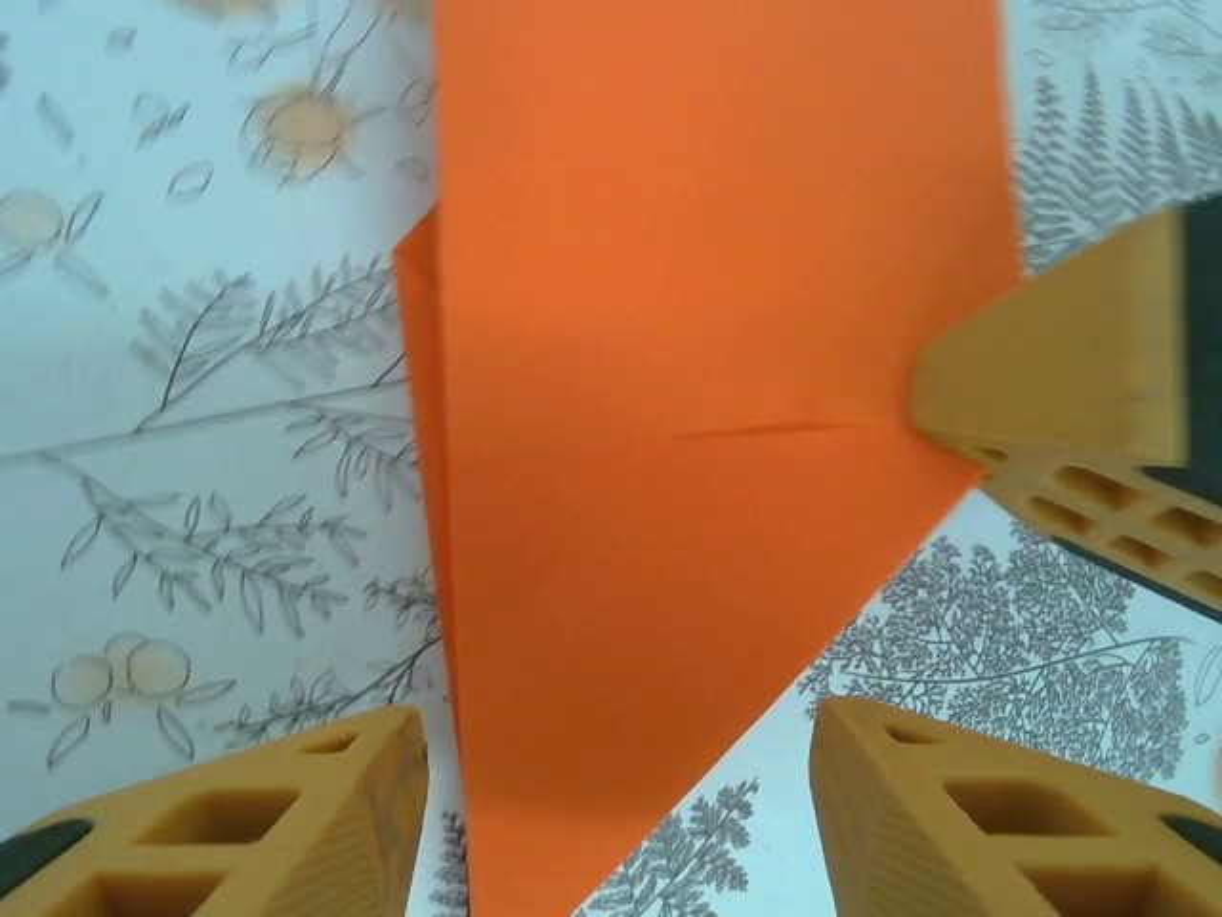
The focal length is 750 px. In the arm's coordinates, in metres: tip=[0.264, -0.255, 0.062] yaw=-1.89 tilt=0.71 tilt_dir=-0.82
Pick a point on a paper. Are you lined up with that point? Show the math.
Paper: at (688, 440)
Going straight down, the gripper lands at: (542, 702)
Gap right in the picture ≈ 0.021 m
Gap up in the picture ≈ 0.043 m
Picture right, in the arm's axes = (cos(yaw), sin(yaw)) = (cos(-1.89), sin(-1.89)) = (-0.314, -0.949)
Picture up, in the arm's axes = (-sin(yaw), cos(yaw)) = (0.949, -0.314)
Move = gap right * picture right + gap up * picture up = 0.021 * (-0.314, -0.949) + 0.043 * (0.949, -0.314) = (0.034, -0.033) m
Target = tip + move = (0.264, -0.255) + (0.034, -0.033) = (0.298, -0.288) m
Distance to move = sqrt(0.034^2 + (-0.033)^2) = 0.047 m
Lined up (within 0.02 m)? 0.047 >= 0.02, so no
